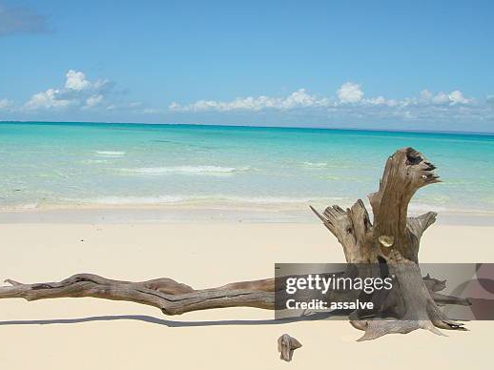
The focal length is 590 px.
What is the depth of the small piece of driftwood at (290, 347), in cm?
432.0
